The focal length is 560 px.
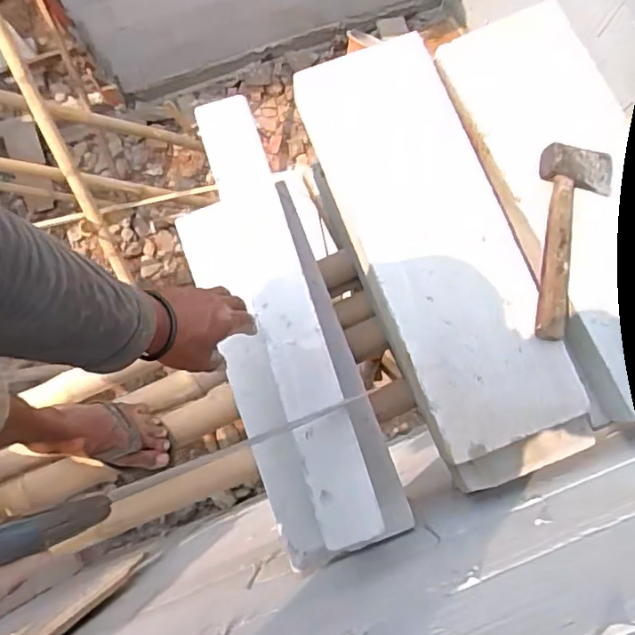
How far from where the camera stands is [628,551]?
0.473 metres

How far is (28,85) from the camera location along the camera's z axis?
1.991 meters

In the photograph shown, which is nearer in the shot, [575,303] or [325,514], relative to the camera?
[325,514]

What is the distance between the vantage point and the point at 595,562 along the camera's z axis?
1.585 feet

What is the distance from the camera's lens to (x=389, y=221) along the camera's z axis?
2.555 feet

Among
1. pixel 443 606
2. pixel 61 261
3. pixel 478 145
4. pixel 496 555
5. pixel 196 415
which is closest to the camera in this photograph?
pixel 61 261

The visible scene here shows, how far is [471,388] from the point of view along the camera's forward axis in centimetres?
73.9

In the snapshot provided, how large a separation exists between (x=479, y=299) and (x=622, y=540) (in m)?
0.350

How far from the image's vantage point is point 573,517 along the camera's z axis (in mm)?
630

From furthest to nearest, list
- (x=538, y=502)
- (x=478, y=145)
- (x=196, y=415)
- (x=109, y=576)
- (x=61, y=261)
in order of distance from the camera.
(x=109, y=576) → (x=196, y=415) → (x=478, y=145) → (x=538, y=502) → (x=61, y=261)

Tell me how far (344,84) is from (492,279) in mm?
353

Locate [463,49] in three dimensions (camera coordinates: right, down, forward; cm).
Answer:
(22.5, -41.2, 85.5)

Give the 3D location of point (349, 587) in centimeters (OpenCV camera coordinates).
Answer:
(4.0, 34.5, 71.1)

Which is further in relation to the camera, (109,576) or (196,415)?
(109,576)

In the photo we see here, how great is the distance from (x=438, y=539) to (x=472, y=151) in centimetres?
55.8

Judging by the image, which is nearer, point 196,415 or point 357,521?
point 357,521

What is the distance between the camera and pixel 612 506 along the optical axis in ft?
2.031

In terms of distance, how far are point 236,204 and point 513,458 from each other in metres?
0.558

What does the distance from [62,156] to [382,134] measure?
1.816 metres

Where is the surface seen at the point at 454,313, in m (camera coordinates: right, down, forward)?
(0.186, -0.005, 0.759)

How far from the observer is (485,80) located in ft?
2.825

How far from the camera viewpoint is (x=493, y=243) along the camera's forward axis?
2.590 feet

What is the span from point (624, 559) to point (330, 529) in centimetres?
30.8
